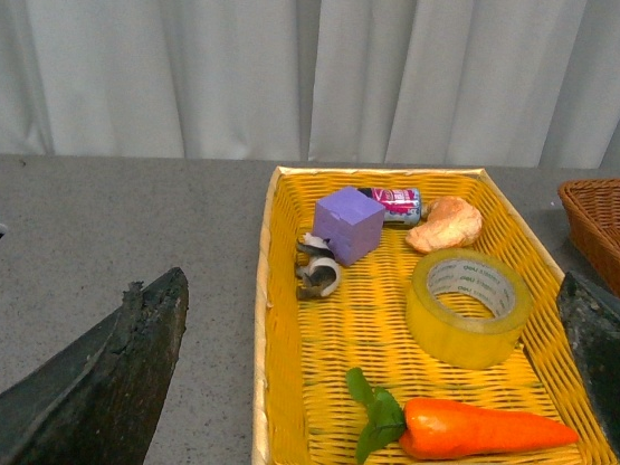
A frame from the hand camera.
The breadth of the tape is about 0.103 metres.
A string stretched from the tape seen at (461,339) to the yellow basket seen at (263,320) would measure 0.171 metres.
